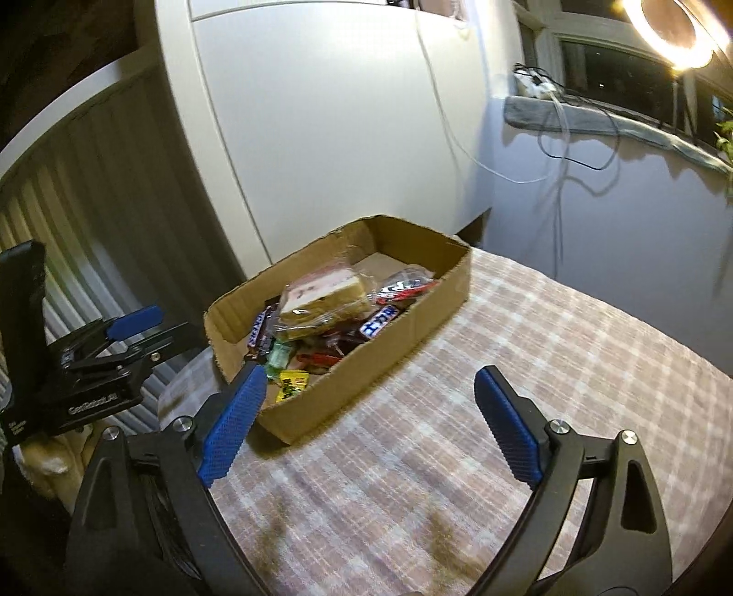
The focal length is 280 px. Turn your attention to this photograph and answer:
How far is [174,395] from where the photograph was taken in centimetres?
24.9

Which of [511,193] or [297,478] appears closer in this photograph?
[297,478]

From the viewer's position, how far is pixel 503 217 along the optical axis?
71.8 centimetres

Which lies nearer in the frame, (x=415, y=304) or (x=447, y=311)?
(x=415, y=304)

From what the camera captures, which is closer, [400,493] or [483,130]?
[400,493]

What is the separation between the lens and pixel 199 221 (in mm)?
369

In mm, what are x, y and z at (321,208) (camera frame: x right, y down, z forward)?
(-66, -115, 387)

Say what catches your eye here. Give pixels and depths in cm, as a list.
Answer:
- white cabinet (320, 137): 33.6 cm

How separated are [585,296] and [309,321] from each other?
310mm

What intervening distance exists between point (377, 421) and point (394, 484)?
0.187 feet

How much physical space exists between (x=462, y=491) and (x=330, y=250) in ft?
0.996

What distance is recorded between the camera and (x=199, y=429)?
0.214 ft

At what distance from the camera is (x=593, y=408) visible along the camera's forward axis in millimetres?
171

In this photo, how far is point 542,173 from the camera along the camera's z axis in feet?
1.808

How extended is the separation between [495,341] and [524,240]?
0.574 metres

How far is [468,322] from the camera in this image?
28.0cm

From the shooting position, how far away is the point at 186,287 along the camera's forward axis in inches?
15.75

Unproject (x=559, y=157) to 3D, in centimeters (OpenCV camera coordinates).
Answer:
(43.4, -30.2, 48.1)
